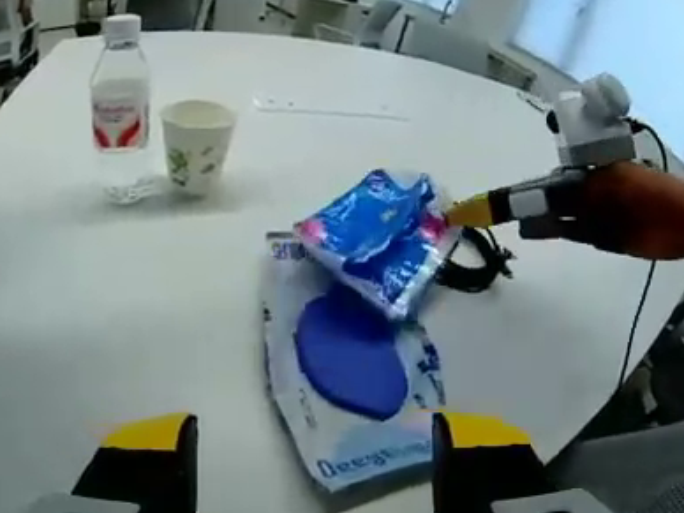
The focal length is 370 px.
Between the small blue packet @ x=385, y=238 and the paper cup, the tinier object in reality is the paper cup.
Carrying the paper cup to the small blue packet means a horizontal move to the right in the frame.
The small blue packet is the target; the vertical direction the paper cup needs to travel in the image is down.
